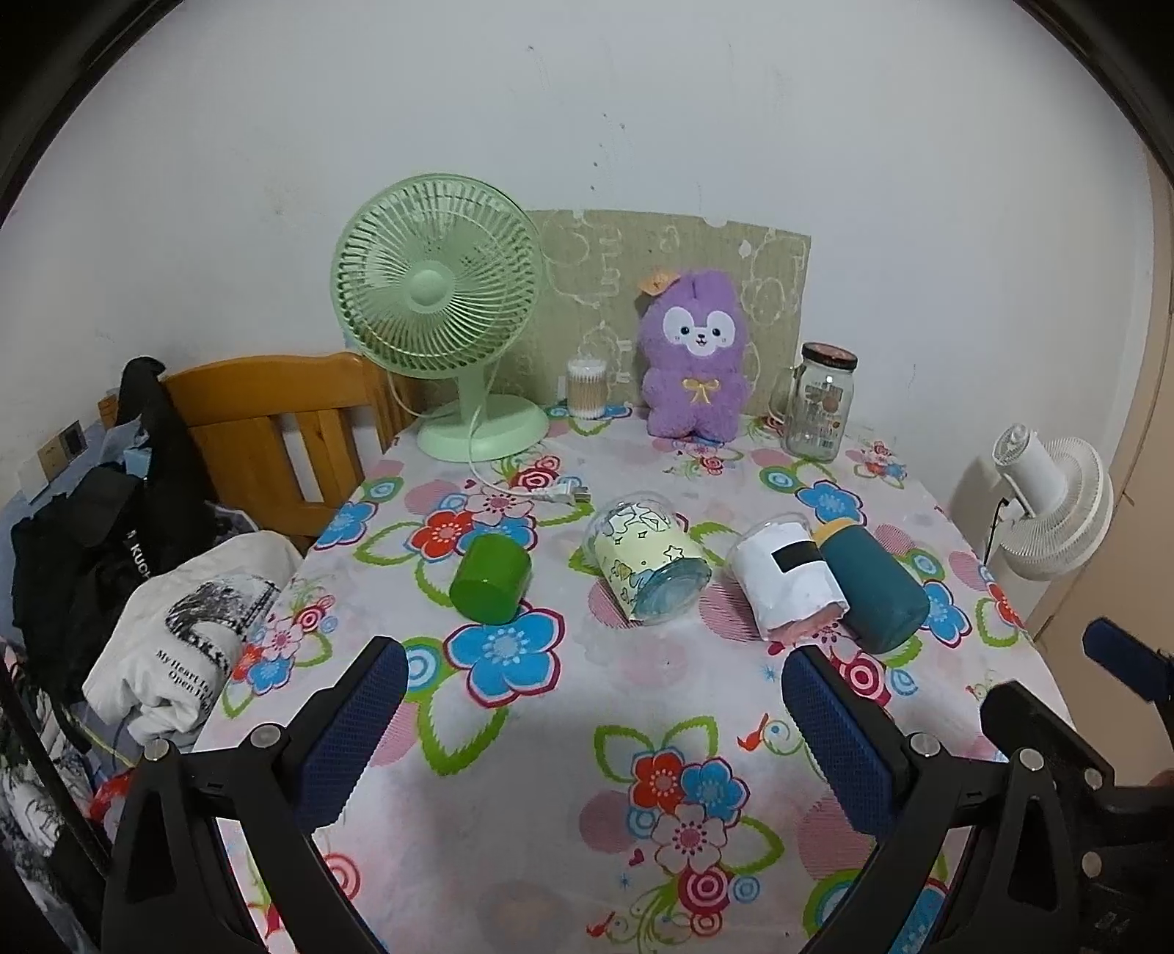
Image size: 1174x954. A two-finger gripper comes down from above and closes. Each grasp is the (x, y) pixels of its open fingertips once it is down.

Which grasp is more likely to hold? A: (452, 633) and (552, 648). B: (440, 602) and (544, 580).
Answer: B

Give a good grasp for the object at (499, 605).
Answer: [[451, 575], [544, 597]]

